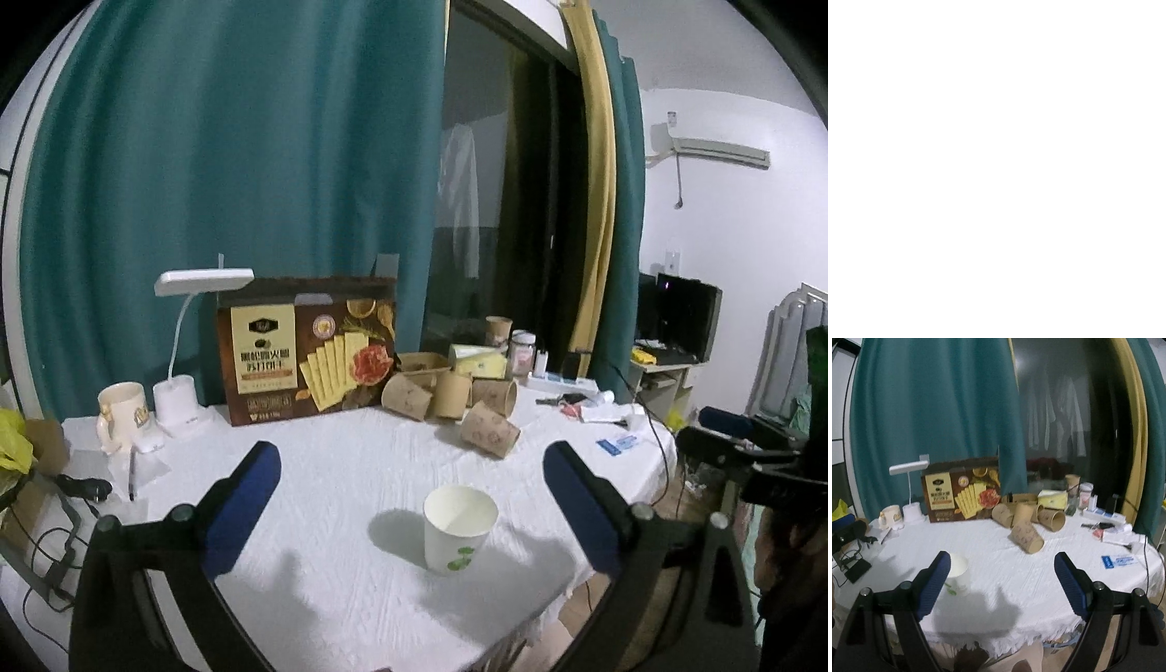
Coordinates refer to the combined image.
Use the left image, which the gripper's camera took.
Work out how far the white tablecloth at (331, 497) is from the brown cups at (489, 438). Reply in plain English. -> 9.8 in or so.
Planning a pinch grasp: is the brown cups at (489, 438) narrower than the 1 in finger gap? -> No.
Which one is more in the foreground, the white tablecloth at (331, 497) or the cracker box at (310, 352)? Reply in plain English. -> The white tablecloth sits closer.
